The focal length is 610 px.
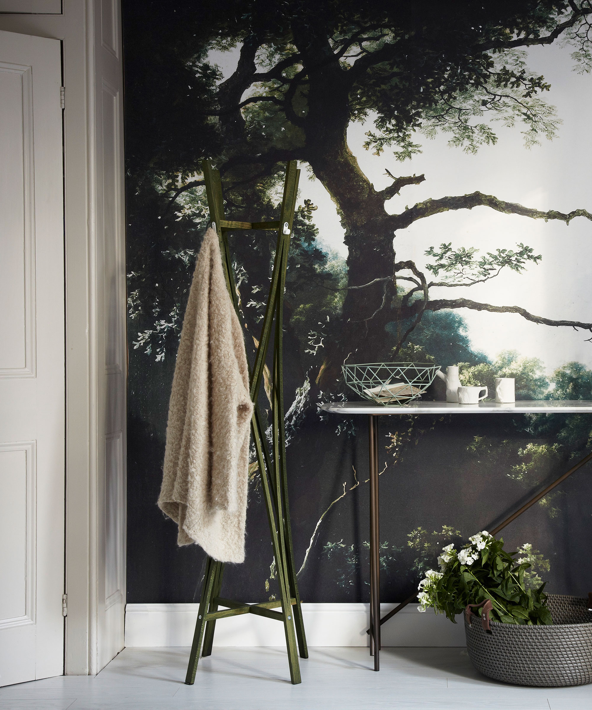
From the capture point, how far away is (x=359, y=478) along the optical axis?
92.0 inches

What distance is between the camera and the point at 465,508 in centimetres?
232

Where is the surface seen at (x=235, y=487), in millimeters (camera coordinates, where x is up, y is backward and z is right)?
(-394, -1811, -181)

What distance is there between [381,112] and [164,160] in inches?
34.0

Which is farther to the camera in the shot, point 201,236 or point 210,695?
point 201,236

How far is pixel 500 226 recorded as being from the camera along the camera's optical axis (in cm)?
233

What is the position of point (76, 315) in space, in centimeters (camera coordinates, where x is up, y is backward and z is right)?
(13, -207, -75)

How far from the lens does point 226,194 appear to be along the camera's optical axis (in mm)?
2369

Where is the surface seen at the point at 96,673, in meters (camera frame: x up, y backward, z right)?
(-1.08, -2.06, -0.68)

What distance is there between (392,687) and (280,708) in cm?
38

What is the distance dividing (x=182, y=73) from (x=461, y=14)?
3.60ft

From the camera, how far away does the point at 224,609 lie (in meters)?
2.18

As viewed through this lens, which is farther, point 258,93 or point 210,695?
point 258,93

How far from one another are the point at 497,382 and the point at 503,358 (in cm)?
20

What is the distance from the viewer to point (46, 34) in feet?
6.81

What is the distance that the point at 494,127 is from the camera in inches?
91.5

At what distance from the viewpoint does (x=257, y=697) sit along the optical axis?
190 centimetres

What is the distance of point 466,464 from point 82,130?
72.3 inches

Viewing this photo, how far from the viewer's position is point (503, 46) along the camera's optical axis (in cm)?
231

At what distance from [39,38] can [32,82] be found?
149mm
